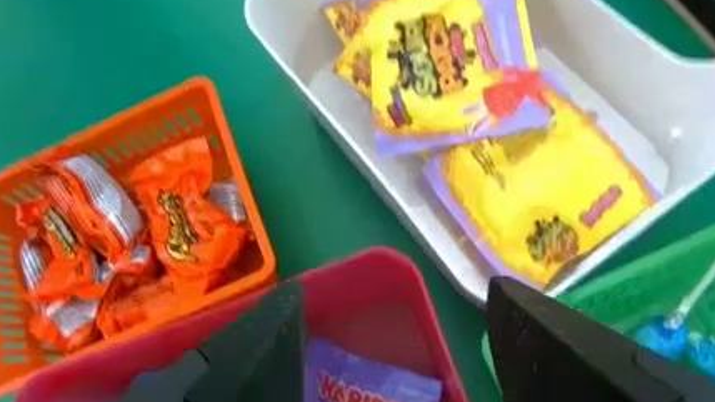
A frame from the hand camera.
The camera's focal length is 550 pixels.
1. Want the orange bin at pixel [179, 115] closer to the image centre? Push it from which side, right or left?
Left
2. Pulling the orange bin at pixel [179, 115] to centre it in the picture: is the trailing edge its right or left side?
Left
